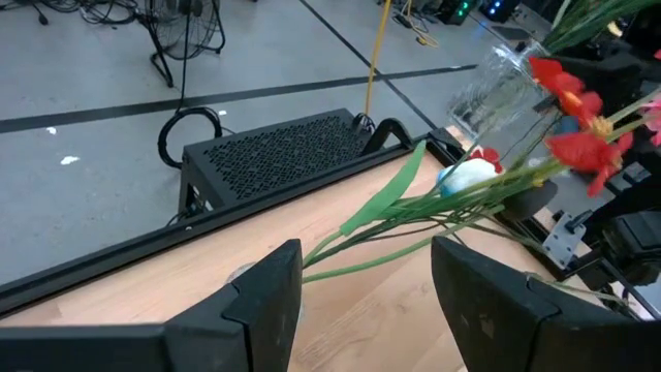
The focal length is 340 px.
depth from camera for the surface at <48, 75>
I'd say 1.49 metres.

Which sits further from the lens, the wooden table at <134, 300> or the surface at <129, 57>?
The surface at <129, 57>.

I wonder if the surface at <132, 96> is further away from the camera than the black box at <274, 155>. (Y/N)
Y

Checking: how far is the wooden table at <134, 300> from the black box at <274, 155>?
~0.61 metres

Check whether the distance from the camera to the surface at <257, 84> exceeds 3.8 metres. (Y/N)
N

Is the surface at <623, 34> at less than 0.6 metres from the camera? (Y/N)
Y

